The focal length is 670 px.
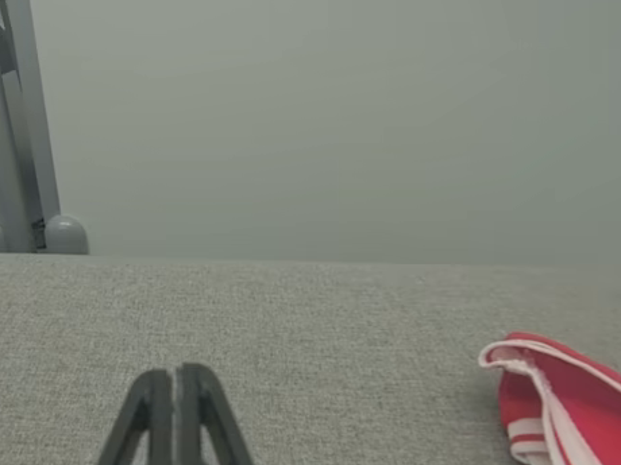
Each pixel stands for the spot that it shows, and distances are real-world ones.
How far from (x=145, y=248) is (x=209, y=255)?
0.062 meters

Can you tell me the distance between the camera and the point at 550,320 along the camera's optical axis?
0.298 m

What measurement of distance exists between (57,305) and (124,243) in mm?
352

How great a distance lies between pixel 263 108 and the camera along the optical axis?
56.4 cm

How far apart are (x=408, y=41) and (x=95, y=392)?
406 mm

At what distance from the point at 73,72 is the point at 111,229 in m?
0.146

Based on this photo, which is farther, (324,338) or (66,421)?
(324,338)

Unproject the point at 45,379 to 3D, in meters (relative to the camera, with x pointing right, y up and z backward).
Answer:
(-0.094, -0.052, -0.223)

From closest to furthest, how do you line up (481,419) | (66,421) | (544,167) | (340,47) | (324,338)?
(66,421) < (481,419) < (324,338) < (340,47) < (544,167)

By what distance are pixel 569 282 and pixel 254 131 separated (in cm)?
31.0

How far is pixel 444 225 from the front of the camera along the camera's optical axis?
2.046 ft

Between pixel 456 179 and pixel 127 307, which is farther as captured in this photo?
pixel 456 179

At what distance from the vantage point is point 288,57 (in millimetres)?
545

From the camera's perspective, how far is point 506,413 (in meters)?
0.225

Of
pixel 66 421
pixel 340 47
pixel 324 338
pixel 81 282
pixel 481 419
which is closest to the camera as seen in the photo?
pixel 66 421

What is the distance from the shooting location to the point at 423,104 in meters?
0.570

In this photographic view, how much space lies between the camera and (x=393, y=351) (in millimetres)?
264

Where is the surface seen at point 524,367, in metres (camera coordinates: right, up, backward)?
(0.063, -0.041, -0.214)

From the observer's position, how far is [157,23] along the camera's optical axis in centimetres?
52.6

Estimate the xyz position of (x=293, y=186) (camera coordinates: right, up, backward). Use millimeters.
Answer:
(-17, 39, -598)

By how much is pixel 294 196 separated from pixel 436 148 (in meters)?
0.119

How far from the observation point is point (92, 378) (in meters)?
0.226

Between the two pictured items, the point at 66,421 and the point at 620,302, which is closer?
the point at 66,421
